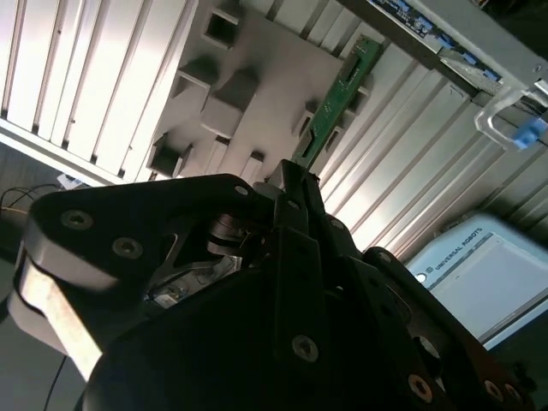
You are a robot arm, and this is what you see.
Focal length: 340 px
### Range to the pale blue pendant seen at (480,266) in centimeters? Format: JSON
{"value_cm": 46.7}

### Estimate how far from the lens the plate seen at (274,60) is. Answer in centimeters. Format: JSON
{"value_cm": 37.1}

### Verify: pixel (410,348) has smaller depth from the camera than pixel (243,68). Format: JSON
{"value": true}

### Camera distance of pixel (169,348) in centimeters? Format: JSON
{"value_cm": 6.1}

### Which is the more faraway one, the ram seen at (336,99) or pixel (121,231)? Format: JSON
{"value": "ram seen at (336,99)"}

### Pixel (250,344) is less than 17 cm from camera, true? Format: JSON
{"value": true}

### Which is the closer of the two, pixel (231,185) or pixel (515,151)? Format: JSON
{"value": "pixel (231,185)"}

